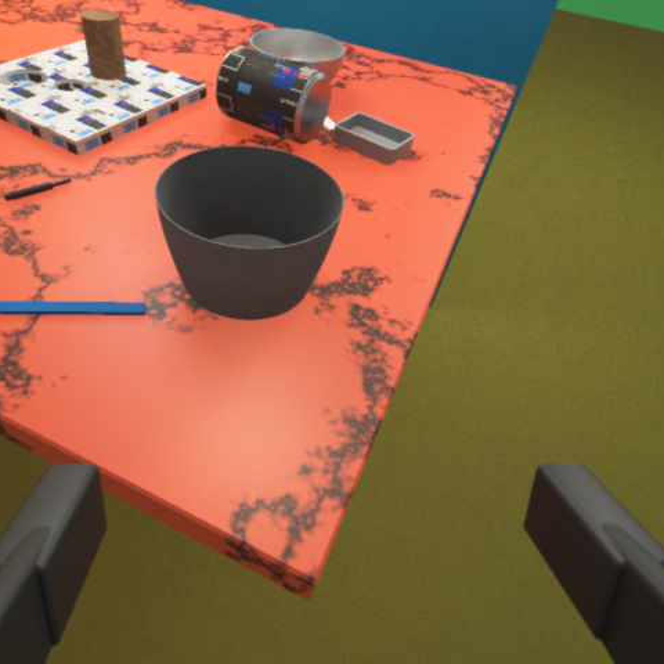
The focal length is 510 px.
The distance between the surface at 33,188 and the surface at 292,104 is 0.26 m.
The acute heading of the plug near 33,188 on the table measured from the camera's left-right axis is 43°.
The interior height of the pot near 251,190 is 0.07 m.
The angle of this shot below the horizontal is 45°.
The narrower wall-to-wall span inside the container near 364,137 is 0.05 m.
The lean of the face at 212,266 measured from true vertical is 8°.
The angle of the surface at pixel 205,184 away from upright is 9°.
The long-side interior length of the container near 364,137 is 0.07 m.
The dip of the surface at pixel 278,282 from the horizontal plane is 79°.
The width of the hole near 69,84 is 0.04 m.
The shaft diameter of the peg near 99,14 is 0.04 m.
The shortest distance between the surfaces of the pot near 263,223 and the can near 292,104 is 0.15 m.
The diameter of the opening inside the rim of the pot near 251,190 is 0.13 m.
